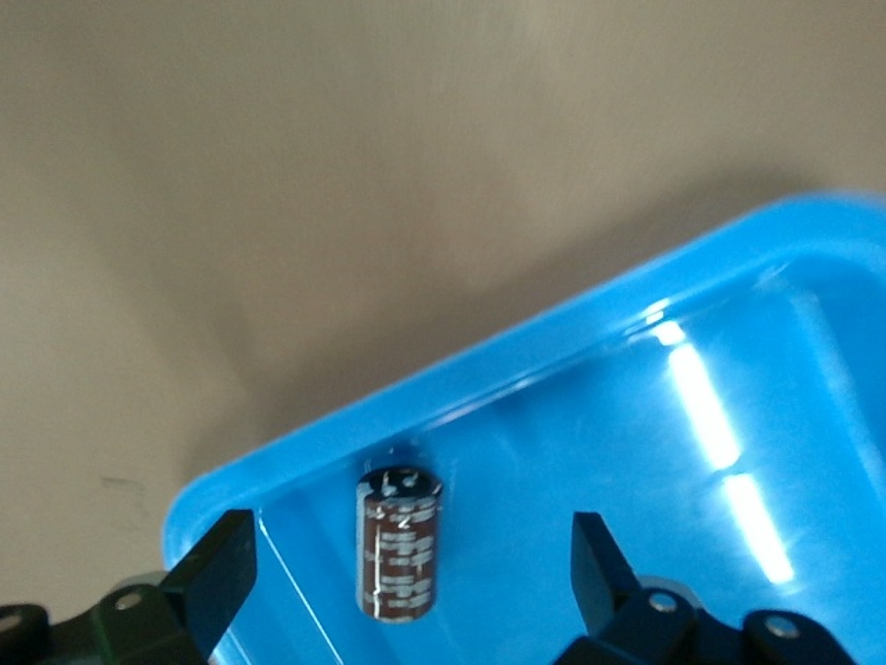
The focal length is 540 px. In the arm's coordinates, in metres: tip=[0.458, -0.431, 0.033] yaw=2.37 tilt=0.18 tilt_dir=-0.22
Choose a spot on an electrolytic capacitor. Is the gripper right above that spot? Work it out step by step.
Electrolytic capacitor: pixel (402, 542)
Going straight down, the gripper lands at: (425, 513)
Offset right in the image ≈ -0.008 m
Offset up in the image ≈ -0.010 m
Image right, in the arm's axes = (cos(yaw), sin(yaw)) = (cos(2.37), sin(2.37)) = (-0.717, 0.697)
Image up, in the arm's axes = (-sin(yaw), cos(yaw)) = (-0.697, -0.717)
Move = offset right * image right + offset up * image up = -0.008 * (-0.717, 0.697) + (-0.010) * (-0.697, -0.717) = (0.013, 0.002) m
Target = tip + move = (0.458, -0.431) + (0.013, 0.002) = (0.471, -0.429) m
Length of the move = sqrt(0.013^2 + 0.002^2) = 0.013 m
Lined up (within 0.02 m)? 0.013 < 0.02, so yes
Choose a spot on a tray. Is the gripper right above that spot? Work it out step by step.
Tray: pixel (583, 457)
Going straight down, the gripper lands at: (425, 513)
Offset right in the image ≈ 0.053 m
Offset up in the image ≈ 0.014 m
Image right, in the arm's axes = (cos(yaw), sin(yaw)) = (cos(2.37), sin(2.37)) = (-0.717, 0.697)
Image up, in the arm's axes = (-sin(yaw), cos(yaw)) = (-0.697, -0.717)
Move = offset right * image right + offset up * image up = 0.053 * (-0.717, 0.697) + 0.014 * (-0.697, -0.717) = (-0.048, 0.027) m
Target = tip + move = (0.458, -0.431) + (-0.048, 0.027) = (0.410, -0.404) m
Length of the move = sqrt((-0.048)^2 + 0.027^2) = 0.055 m
Lined up (within 0.02 m)? 0.055 >= 0.02, so no
